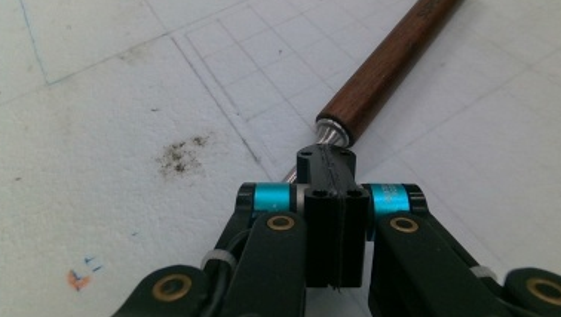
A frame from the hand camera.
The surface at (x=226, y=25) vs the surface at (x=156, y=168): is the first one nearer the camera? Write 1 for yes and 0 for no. 0
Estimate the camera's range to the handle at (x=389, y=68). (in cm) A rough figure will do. Roughly 13 centimeters
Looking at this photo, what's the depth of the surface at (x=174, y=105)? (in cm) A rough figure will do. Roughly 15 centimeters
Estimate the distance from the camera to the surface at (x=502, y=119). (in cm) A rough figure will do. Roughly 13 centimeters
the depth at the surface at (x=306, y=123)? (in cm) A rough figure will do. Roughly 13 centimeters
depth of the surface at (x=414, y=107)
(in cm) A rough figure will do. Roughly 13 centimeters
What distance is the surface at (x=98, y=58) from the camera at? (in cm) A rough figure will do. Roughly 17 centimeters
